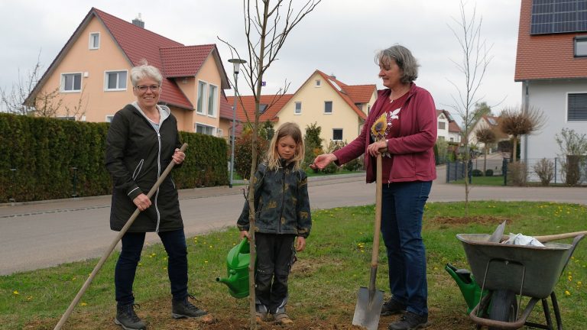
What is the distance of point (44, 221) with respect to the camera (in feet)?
35.9

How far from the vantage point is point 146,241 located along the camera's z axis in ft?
27.5

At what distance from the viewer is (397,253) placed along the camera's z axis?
4.02m

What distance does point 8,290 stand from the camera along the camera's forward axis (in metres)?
5.32

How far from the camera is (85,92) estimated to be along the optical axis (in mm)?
28250

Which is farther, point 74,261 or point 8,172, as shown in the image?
point 8,172

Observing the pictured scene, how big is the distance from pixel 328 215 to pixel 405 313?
288 inches

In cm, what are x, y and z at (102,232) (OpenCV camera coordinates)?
(-330, 116, 951)

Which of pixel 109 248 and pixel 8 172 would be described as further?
pixel 8 172

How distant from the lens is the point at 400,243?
3.96 metres

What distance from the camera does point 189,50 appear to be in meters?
29.7

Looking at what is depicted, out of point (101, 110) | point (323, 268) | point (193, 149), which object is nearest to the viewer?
point (323, 268)

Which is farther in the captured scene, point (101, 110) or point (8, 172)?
point (101, 110)

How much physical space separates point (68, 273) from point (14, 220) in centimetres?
580

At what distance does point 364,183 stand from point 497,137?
15.0 m

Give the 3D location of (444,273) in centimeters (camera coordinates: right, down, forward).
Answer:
(150, 108, 550)

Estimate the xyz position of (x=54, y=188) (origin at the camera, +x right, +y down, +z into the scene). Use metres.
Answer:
(-6.29, 0.61, 14.54)

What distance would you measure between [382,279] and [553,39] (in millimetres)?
24795

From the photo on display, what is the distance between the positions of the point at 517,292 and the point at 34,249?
22.2 ft

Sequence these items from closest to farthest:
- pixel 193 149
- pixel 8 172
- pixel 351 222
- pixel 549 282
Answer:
pixel 549 282
pixel 351 222
pixel 8 172
pixel 193 149

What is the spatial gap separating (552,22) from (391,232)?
26.3 metres

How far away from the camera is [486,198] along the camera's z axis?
16.3 m

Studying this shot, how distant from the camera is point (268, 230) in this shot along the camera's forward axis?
3842 millimetres
